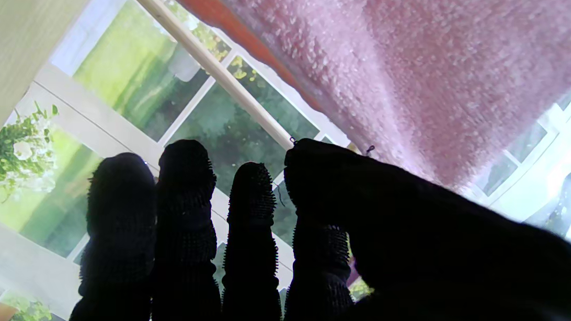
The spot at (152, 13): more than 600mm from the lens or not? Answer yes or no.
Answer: no
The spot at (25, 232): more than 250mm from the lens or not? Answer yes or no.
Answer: yes
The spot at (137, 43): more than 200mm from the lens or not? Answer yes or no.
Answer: yes
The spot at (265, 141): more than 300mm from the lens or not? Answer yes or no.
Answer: yes
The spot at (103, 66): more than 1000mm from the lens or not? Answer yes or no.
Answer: no
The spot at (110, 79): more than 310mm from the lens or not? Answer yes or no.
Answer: yes
